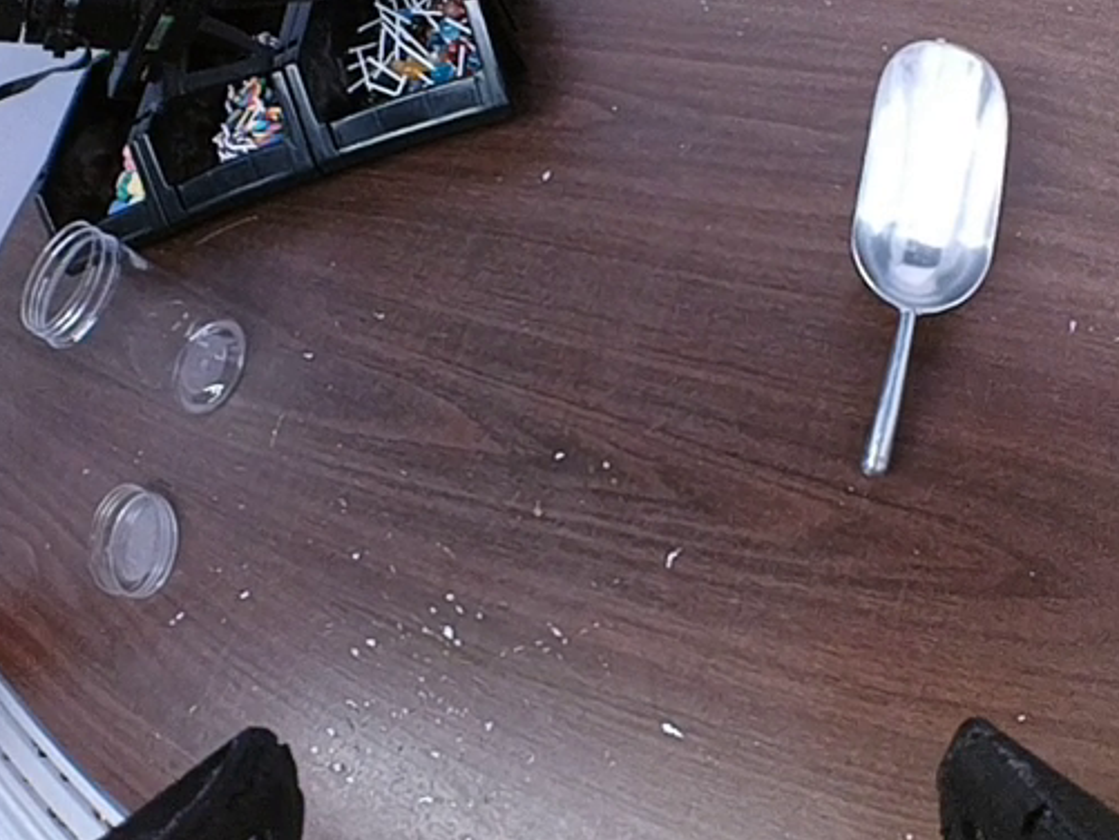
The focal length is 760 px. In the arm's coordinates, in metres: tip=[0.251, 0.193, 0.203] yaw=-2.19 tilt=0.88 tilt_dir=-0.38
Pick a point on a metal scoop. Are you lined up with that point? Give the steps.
Metal scoop: at (928, 179)
Spot straight below the gripper: (756, 726)
Offset right in the image ~ 0.092 m
Offset up in the image ~ 0.193 m
Image right, in the arm's axes = (cos(yaw), sin(yaw)) = (cos(-2.19), sin(-2.19)) = (-0.580, -0.814)
Image up, in the arm's axes = (-sin(yaw), cos(yaw)) = (0.814, -0.580)
Move = offset right * image right + offset up * image up = 0.092 * (-0.580, -0.814) + 0.193 * (0.814, -0.580) = (0.104, -0.187) m
Goal = tip + move = (0.251, 0.193) + (0.104, -0.187) = (0.355, 0.006) m
Length of the move = sqrt(0.104**2 + (-0.187)**2) = 0.214 m
Lined up (within 0.02 m)? 0.214 >= 0.02, so no
